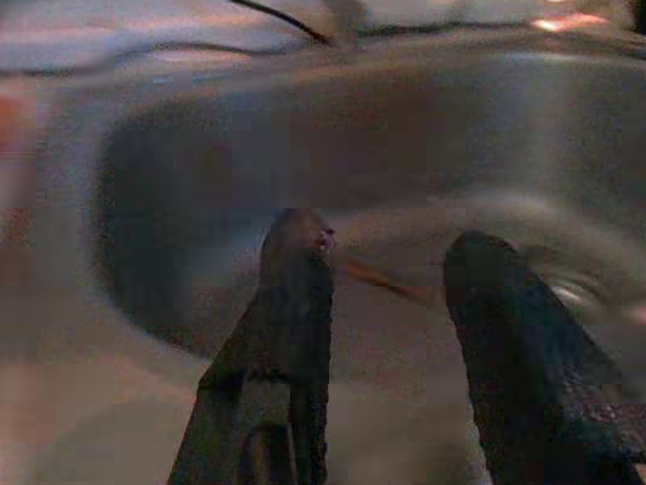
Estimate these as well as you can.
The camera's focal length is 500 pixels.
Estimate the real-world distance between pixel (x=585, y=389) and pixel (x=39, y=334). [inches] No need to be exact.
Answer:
7 inches
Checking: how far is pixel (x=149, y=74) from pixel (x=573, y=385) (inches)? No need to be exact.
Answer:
18 inches
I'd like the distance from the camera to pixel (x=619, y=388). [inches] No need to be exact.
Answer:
2 inches
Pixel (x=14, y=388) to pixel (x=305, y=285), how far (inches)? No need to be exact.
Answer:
5 inches
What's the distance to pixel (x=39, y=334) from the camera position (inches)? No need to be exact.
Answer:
7 inches
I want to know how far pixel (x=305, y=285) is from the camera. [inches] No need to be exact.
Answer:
3 inches
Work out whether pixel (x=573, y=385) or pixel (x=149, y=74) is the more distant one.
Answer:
pixel (x=149, y=74)
